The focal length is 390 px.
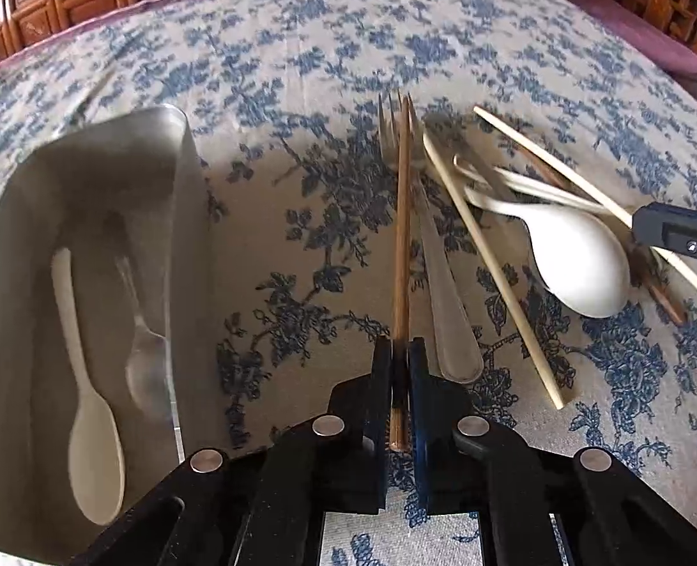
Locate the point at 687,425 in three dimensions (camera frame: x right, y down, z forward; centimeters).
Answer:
(16.4, 7.7, 13.2)

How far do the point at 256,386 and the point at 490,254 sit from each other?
126 millimetres

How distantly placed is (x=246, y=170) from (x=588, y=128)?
0.262 metres

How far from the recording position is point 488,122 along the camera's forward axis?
25.3 centimetres

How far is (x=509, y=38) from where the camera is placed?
0.344m

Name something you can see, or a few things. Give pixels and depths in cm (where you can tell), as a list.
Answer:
- white spoon [88,418]: 14.0 cm
- dark brown chopstick [402,225]: 16.6 cm
- grey tray [16,264]
- metal spoon [142,346]: 16.7 cm

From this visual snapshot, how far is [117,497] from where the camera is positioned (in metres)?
0.128

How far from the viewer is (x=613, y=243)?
0.155m

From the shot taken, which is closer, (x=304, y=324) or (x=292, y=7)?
(x=304, y=324)

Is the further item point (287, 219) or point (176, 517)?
point (287, 219)

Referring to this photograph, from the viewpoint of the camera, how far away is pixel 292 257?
193 millimetres

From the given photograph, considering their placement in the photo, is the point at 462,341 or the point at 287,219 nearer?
the point at 462,341

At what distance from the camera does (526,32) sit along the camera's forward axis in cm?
36.0

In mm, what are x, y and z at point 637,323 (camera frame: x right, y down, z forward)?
(150, 25, 165)

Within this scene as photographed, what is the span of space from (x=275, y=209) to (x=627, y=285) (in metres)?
0.188

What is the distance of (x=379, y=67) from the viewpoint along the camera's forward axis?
0.968 feet

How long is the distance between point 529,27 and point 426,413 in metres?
0.493

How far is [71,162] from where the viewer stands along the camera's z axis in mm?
186
